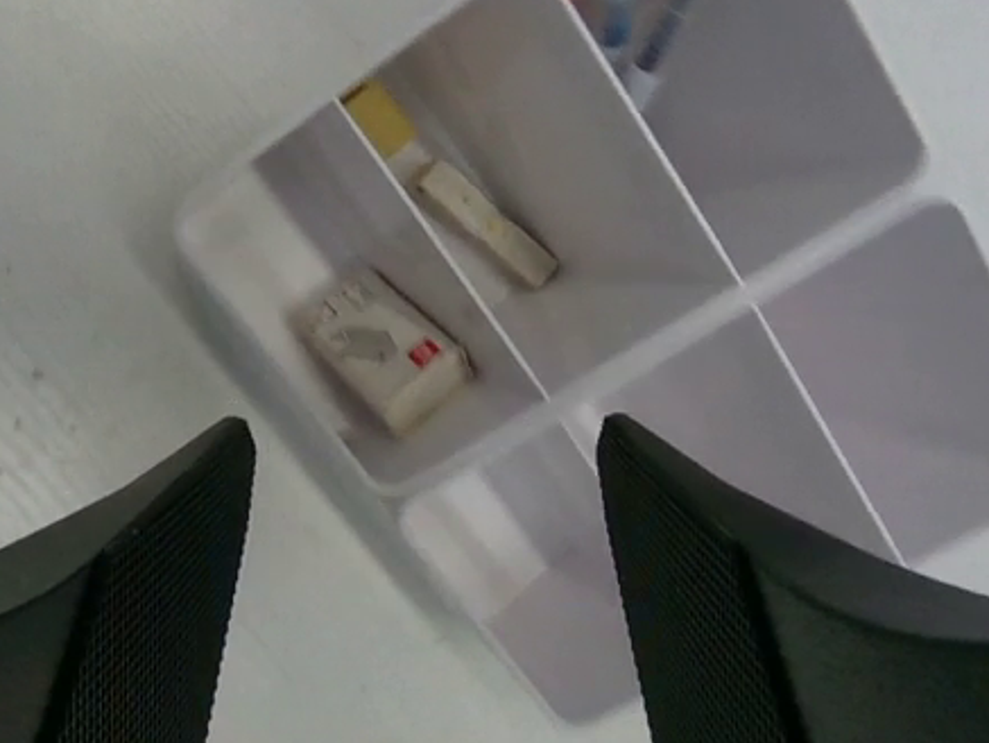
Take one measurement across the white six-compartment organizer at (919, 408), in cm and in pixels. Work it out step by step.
True span ≈ 20.3 cm
Edge pixels: (320, 471), (922, 152)
Apparent span = √((922 - 320)² + (471 - 152)²) = 681 px
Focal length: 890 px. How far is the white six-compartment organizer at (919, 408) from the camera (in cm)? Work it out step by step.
Depth = focal length × true span / apparent span = 890 × 20.3 / 681 = 26.5 cm
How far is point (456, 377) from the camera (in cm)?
25.8
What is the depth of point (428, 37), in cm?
26.7
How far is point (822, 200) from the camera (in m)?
0.221
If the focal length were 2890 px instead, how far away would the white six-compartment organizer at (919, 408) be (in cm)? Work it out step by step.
Depth = focal length × true span / apparent span = 2890 × 20.3 / 681 = 86.1 cm
